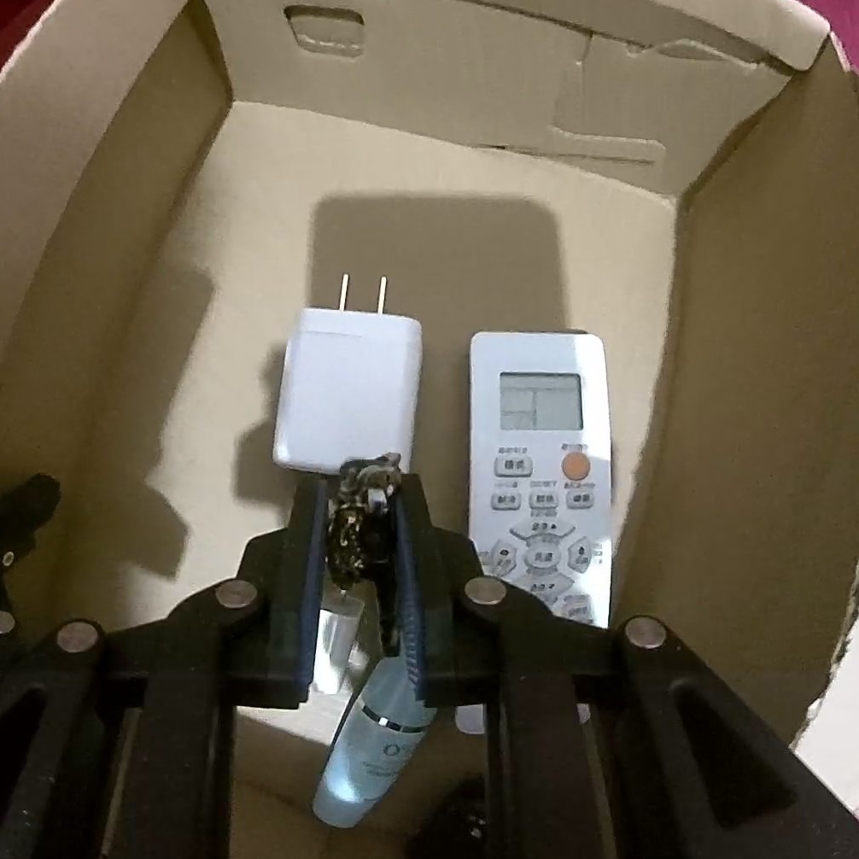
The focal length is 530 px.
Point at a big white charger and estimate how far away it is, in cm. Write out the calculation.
Position in the image: (347, 397)
Edge pixels: (284, 368), (419, 382)
Apparent span = √((419 - 284)² + (382 - 368)²) = 136 px
True span ≈ 4.2 cm
Distance from the camera = focal length × true span / apparent span = 530 × 4.2 / 136 = 16.4 cm
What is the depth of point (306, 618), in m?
0.073
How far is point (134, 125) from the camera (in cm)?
15.6
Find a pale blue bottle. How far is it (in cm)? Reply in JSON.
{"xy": [370, 753], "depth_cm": 13.2}
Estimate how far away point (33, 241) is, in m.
0.124
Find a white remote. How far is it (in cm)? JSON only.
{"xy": [544, 472], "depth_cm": 15.2}
